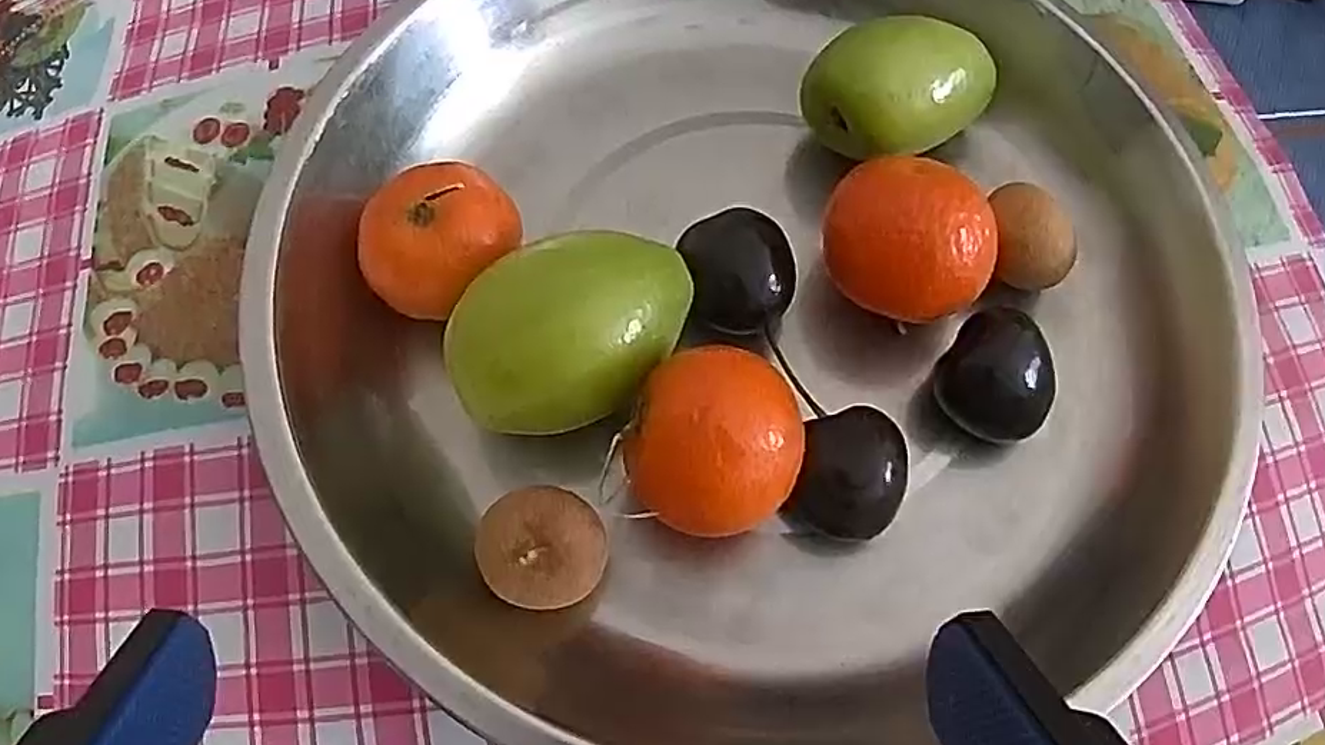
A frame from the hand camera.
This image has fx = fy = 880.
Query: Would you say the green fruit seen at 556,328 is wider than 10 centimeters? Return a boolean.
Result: false
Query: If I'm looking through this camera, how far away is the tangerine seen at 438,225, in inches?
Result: 7.4 inches
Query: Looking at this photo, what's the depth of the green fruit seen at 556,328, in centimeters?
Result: 17.0 centimeters
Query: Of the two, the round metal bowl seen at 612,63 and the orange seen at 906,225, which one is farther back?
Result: the round metal bowl
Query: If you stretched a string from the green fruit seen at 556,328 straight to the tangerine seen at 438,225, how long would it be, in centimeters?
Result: 3.8 centimeters
